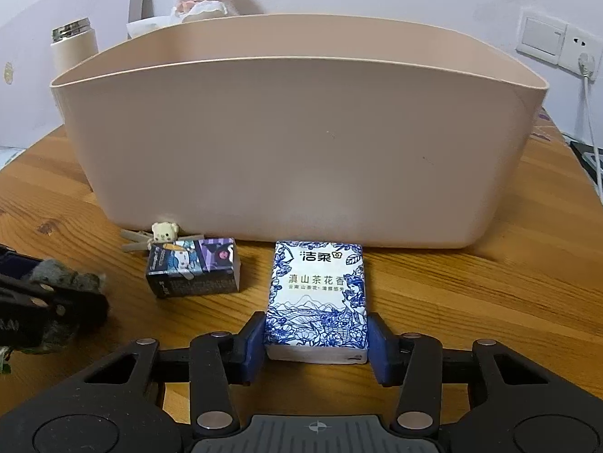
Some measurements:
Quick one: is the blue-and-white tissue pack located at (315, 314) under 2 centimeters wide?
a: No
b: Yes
a
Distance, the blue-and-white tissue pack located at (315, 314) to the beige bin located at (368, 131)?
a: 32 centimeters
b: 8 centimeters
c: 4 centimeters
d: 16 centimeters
b
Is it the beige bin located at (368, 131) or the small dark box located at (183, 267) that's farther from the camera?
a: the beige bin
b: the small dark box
b
